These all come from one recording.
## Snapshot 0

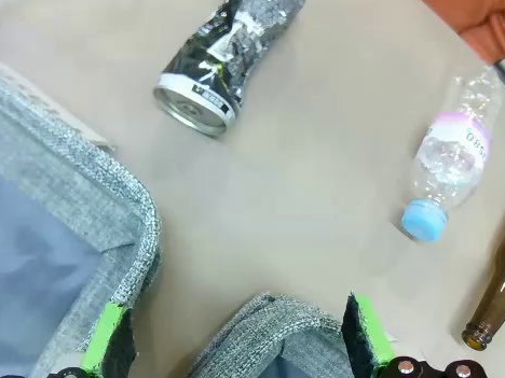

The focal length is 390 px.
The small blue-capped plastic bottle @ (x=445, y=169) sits 26.4 cm from the camera.
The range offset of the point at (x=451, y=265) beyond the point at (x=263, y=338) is 12.1 cm.
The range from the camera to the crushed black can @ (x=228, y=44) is 23.6 cm.
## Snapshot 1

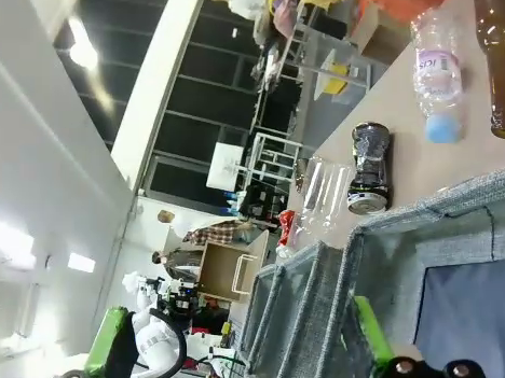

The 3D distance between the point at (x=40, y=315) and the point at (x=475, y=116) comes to 381.5 cm.
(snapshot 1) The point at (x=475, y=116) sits 34.5 cm from the camera.
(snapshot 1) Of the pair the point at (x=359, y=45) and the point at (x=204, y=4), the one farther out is the point at (x=204, y=4).
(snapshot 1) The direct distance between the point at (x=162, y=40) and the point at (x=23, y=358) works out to 441.6 cm.
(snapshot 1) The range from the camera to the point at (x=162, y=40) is 522.0 cm.
